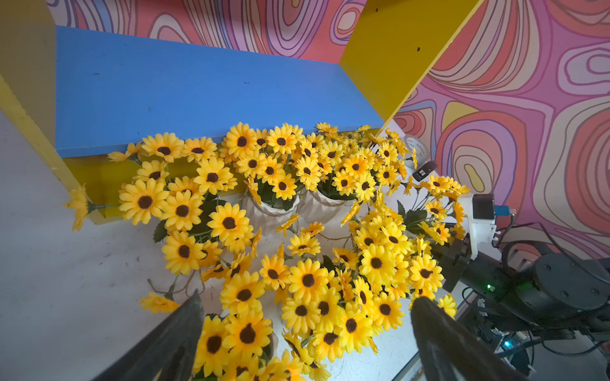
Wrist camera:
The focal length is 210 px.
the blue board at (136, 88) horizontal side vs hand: left
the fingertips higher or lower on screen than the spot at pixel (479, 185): lower
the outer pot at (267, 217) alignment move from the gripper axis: left 0.059 m, down 0.098 m
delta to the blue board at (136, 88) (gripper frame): left 0.210 m, up 0.072 m, forward 0.225 m
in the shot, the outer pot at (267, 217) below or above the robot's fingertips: above
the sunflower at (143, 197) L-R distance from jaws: left 0.142 m
